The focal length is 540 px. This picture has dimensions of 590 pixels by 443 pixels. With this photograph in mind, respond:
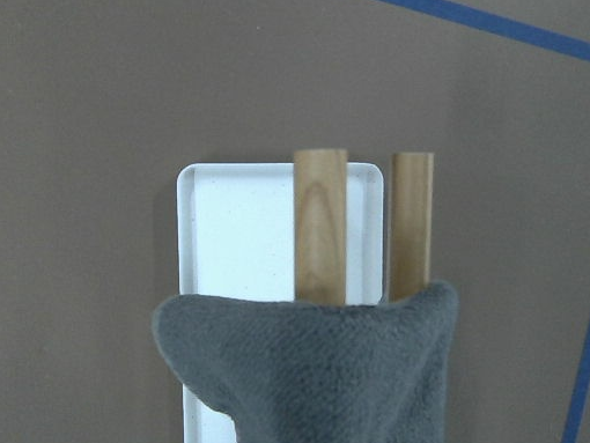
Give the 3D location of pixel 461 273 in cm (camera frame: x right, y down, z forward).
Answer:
(10.3, 3.2, 33.4)

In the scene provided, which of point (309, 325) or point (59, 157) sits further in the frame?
point (59, 157)

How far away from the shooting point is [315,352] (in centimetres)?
13.6

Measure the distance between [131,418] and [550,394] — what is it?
0.887ft

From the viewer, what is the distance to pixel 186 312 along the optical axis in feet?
0.571

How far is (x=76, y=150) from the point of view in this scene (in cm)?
27.3

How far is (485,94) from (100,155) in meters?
0.225

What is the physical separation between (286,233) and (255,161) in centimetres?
4.3

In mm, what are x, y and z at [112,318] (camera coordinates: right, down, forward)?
(-97, 52, 285)

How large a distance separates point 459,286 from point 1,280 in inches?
10.19

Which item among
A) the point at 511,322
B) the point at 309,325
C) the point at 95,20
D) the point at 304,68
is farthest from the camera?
the point at 511,322

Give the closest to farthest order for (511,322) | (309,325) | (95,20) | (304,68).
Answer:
(309,325) < (95,20) < (304,68) < (511,322)

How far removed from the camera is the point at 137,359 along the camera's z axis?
28.9 cm

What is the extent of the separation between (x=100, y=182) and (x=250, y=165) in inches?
3.08

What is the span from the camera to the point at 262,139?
296 millimetres

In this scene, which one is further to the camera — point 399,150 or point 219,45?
point 399,150

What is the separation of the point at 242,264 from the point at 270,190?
4.4 centimetres

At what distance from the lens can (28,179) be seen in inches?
10.58

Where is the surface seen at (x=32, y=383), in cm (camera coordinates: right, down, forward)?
(-13.6, 8.4, 27.8)

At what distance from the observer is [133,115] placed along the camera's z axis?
278mm

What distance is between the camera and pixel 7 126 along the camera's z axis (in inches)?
10.41

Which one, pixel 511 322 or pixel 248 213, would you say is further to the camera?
pixel 511 322

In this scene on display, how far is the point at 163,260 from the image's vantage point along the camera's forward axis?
0.288m
